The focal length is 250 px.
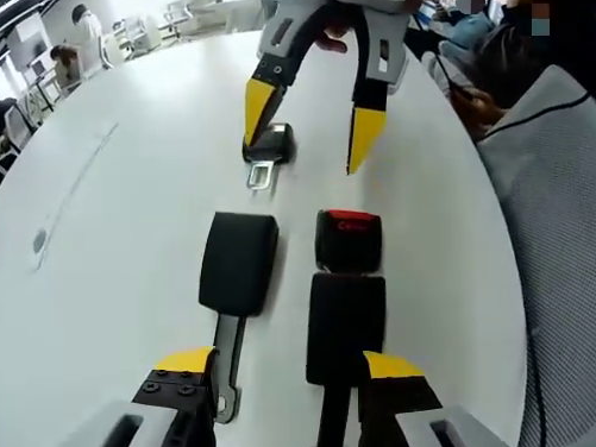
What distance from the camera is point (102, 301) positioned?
0.18 m

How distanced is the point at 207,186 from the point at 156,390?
0.21 m

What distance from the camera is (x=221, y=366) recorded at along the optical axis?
0.15 metres

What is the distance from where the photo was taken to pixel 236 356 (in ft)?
0.52

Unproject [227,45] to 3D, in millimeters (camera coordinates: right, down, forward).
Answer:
(-158, -425, 473)

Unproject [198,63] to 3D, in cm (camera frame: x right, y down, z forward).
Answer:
(-20.5, -34.3, 42.6)

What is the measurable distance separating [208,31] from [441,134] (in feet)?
10.71

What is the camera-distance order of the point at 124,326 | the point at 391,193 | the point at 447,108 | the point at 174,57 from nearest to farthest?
the point at 124,326 → the point at 391,193 → the point at 447,108 → the point at 174,57

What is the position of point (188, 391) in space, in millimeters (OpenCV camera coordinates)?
(-37, 58, 66)

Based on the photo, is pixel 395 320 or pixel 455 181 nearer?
pixel 395 320

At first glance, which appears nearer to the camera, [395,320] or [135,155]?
[395,320]

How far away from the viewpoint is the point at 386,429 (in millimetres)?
47

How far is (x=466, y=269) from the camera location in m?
0.19

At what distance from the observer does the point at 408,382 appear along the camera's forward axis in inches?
2.75

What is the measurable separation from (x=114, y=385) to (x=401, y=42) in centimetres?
34.8

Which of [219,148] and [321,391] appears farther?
[219,148]

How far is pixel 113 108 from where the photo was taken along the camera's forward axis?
36.5 centimetres

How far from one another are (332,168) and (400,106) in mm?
171

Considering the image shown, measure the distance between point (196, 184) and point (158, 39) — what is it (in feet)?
11.18

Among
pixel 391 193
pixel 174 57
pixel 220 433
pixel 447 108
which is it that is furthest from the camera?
pixel 174 57

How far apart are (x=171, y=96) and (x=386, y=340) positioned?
0.45m

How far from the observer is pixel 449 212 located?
8.72 inches

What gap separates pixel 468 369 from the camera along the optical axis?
14.6 cm
